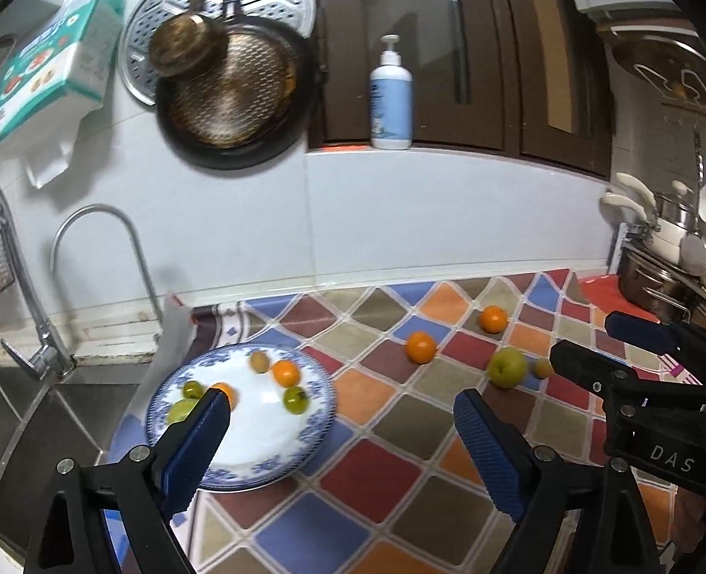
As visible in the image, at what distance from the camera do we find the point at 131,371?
37.0 cm

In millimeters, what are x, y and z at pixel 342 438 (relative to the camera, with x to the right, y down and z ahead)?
(-9, 148, 267)

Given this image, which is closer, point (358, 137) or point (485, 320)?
point (485, 320)

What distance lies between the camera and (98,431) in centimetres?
26.4

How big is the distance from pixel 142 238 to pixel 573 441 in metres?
0.644

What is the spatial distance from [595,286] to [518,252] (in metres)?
0.251

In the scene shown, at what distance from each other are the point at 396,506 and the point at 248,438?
0.524ft

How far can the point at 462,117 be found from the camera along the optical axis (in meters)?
0.458

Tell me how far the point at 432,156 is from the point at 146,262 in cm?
47.8

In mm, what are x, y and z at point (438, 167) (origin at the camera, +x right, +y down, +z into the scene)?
(132, -185, 425)

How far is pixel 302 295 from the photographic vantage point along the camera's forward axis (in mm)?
447

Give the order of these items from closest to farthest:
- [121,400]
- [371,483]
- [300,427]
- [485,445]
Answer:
[485,445] < [371,483] < [300,427] < [121,400]

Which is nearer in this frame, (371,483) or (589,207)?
(371,483)

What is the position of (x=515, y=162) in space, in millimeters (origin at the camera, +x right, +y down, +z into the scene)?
(283, -221, 440)

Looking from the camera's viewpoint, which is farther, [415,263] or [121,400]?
[415,263]

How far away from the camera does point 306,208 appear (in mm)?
421

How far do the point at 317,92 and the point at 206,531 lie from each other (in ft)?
1.642

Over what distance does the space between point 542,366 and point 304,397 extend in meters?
0.295

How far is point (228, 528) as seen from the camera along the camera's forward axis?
17.3 centimetres

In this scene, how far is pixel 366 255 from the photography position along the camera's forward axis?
0.470 m

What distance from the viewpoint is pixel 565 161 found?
51.5 cm

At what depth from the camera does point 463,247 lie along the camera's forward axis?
49.3 centimetres

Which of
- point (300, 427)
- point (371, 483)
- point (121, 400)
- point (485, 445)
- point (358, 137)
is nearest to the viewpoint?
point (485, 445)
